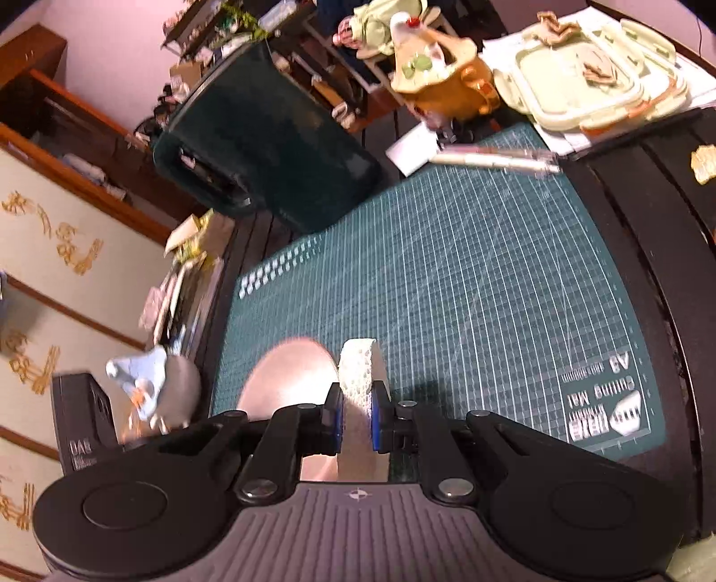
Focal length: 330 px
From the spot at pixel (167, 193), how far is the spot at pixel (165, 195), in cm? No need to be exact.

4 cm.

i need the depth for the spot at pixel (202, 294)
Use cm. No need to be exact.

52 cm.

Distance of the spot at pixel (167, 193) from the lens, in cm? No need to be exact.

224 cm.

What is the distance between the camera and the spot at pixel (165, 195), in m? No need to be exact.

2.25 m.

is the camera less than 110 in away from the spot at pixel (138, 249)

Yes.

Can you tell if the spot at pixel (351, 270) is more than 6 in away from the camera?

Yes.

